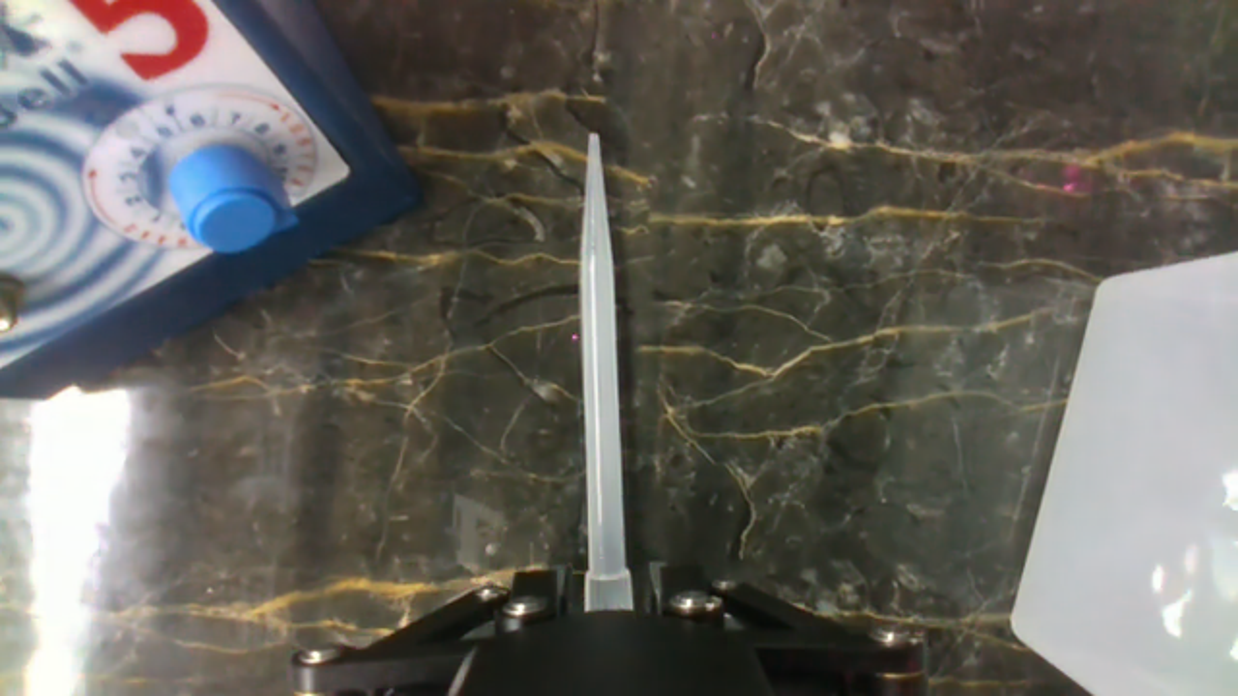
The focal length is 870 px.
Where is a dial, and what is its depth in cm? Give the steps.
Location: (235, 198)
Endpoints: (183, 219), (273, 172)
Size in pixels = √((273 − 183)² + (219 − 172)²) = 102 px
True size ≈ 2.2 cm
Depth = focal length × true size ÷ size in pixels = 870 × 2.2 ÷ 102 = 18.8 cm
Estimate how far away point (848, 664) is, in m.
0.12
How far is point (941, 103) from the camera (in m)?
0.28
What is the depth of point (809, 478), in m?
0.28
